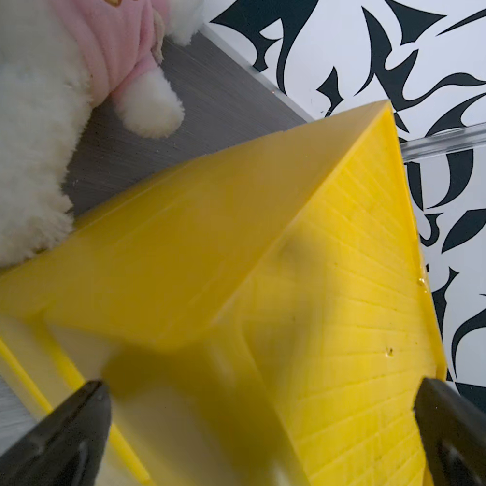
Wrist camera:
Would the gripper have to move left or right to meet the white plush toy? Left.
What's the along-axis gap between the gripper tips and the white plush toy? About 153 mm.
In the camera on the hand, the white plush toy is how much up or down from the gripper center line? Up 100 mm.
